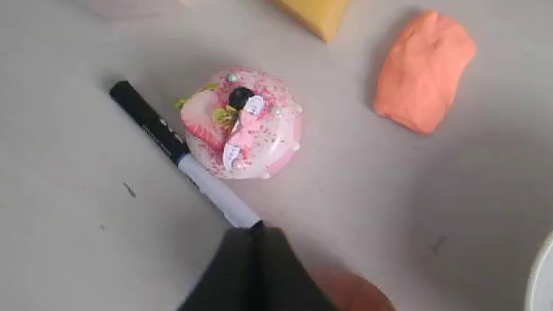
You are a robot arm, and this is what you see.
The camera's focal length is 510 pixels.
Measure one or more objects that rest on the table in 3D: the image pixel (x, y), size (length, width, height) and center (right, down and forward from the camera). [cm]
- pink toy donut: [243, 123], [6.4, 6.1, 6.1], [-1.6, -1.7, 31.2] cm
- orange clay lump: [420, 75], [7.0, 4.3, 1.7], [8.7, -5.1, 30.4] cm

